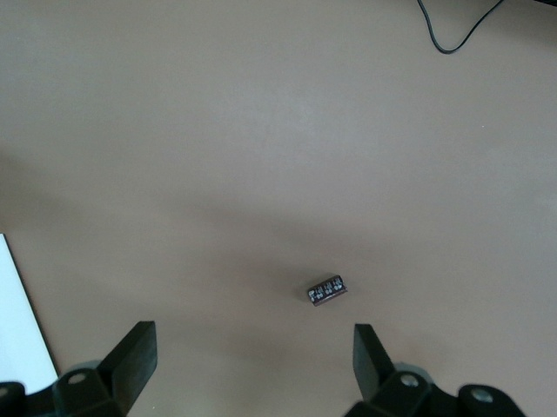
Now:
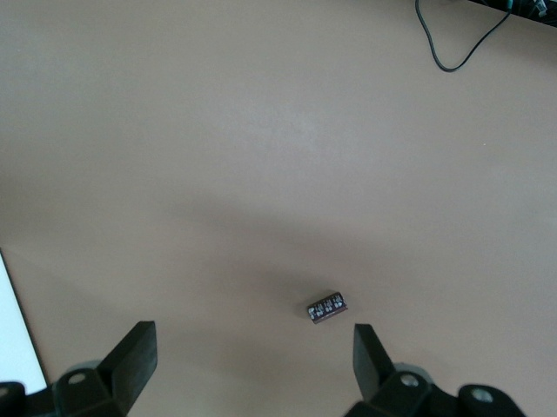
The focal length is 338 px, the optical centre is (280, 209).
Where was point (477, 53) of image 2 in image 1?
[476, 34]
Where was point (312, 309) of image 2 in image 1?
[312, 292]
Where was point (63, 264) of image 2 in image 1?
[66, 250]
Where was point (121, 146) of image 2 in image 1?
[121, 133]
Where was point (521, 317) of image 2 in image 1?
[520, 299]
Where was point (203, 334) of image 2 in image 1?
[205, 318]
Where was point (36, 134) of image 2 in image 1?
[38, 122]
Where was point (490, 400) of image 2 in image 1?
on the gripper
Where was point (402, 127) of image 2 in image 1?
[400, 110]
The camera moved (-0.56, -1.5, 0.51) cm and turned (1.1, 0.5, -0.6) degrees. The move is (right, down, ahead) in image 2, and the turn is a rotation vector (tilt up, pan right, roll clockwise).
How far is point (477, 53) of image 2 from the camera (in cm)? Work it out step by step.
Same point in image 1: (476, 34)
Lens distortion: small
Corrected for the turn = (476, 34) rotated by (-1.1, -0.5, 0.6) degrees = (472, 45)
Shift in y = 45 - 53 = -8 px, too small to triangulate
Depth ≈ 52.2 cm
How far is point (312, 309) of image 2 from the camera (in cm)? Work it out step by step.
Same point in image 1: (312, 292)
Lens distortion: small
Corrected for the turn = (312, 292) rotated by (-1.1, -0.5, 0.6) degrees = (308, 299)
Shift in y = 299 - 309 = -10 px
Pixels from centre = 299 - 209 = 90 px
Depth = (focal length · move down - pixels from centre · move ahead) / shift = (338 · (-1.5) - 90 · 0.51) / (-10) = (-507 - 45.9) / (-10) = -552.9 / (-10) = 55.3 cm
